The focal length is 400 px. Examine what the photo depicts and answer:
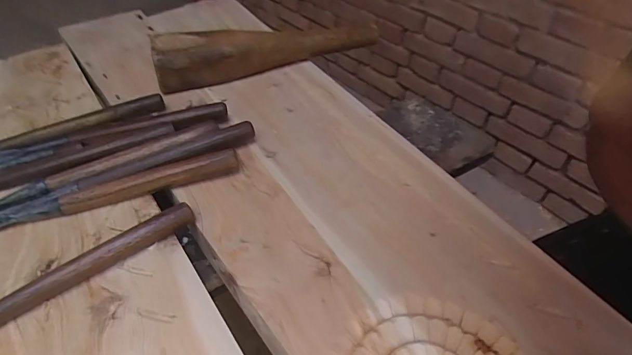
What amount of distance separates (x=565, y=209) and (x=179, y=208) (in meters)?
1.17

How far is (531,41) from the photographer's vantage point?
40.82 inches

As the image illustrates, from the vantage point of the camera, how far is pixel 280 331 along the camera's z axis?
0.26m

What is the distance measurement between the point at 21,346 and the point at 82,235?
87 millimetres

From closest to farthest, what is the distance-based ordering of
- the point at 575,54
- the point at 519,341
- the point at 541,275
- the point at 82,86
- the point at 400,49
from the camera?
the point at 519,341
the point at 541,275
the point at 82,86
the point at 575,54
the point at 400,49

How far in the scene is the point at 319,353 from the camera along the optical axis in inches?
9.88

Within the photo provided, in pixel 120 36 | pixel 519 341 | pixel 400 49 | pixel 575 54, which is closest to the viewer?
pixel 519 341

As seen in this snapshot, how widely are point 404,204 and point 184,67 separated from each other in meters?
0.28

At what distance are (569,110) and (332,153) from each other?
932 millimetres

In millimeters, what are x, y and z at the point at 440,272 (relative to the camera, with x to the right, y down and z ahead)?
(90, 69, 291)

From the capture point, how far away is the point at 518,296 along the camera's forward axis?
0.28 m

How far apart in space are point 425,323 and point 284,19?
1.92m

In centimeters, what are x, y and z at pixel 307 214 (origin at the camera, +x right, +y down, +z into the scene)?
(-0.7, 3.0, 33.2)

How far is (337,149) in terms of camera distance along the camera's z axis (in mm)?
390

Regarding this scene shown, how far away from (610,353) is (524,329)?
4.9 cm

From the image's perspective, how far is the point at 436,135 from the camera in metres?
0.53

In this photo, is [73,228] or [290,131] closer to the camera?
[73,228]

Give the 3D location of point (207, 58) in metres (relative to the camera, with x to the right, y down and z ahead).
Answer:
(-0.120, -0.131, 0.444)

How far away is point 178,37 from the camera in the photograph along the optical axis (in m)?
0.47

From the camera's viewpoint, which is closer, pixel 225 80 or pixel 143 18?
pixel 225 80

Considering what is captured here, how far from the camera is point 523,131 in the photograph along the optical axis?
115.2cm

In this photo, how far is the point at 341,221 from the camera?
1.077 ft

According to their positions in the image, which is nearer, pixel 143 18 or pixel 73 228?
pixel 73 228
